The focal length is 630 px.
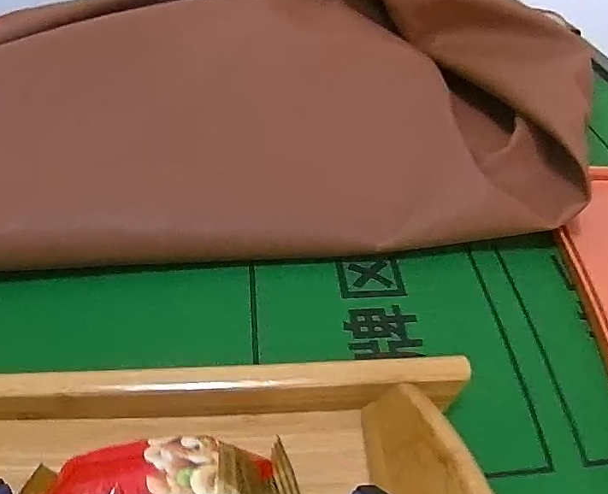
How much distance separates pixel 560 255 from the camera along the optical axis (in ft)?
1.135

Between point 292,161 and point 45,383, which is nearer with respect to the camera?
point 45,383

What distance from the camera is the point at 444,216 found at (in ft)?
1.098

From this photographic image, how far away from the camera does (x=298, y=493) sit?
0.196m

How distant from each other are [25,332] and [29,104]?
13.6 cm

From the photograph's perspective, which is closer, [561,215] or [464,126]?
[561,215]

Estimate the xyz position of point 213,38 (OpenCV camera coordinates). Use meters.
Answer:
(-0.054, -0.135, 0.392)

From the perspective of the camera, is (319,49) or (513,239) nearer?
(513,239)

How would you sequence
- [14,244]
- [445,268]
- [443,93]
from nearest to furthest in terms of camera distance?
[14,244] → [445,268] → [443,93]

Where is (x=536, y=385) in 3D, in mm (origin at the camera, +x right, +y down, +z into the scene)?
(106, 58, 270)

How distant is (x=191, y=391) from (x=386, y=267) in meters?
0.139

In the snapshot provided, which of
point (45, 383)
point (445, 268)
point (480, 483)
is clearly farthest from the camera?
point (445, 268)

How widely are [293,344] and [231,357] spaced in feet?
0.095

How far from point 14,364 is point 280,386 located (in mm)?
132

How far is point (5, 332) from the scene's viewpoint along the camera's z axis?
289mm

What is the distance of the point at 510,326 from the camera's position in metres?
0.299

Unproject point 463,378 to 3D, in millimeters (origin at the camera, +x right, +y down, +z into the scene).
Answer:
(62, 49, 238)

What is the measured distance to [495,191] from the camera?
33.6 centimetres

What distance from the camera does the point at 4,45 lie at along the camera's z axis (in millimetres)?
360

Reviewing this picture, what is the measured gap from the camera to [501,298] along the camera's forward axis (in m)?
0.315

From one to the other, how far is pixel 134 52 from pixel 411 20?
198 mm

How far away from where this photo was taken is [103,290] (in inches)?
12.38

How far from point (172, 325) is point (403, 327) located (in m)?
0.109
